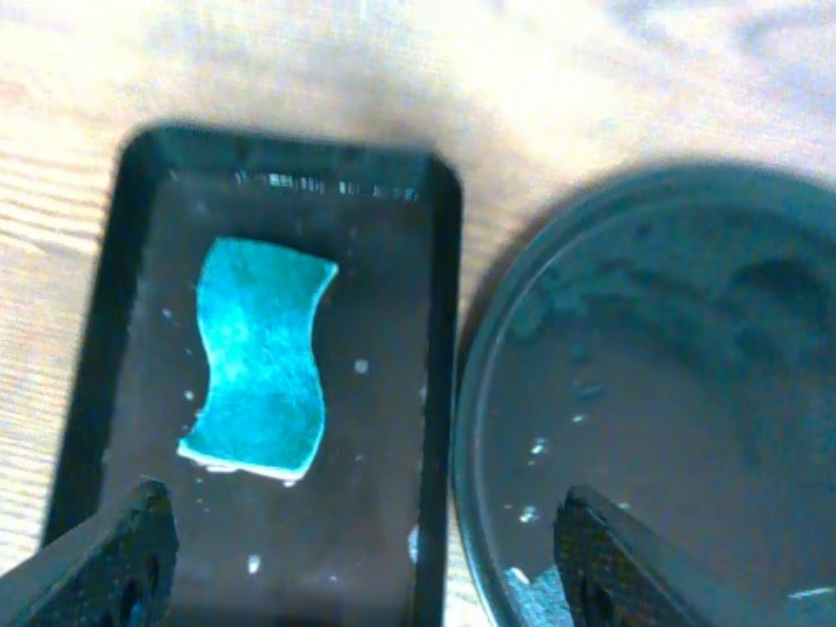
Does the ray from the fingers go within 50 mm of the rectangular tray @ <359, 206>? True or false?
true
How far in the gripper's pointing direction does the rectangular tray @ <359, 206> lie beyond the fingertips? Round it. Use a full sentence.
Moving straight along its axis, the tool tip reaches the level of the rectangular tray @ <359, 206> after 27 cm.
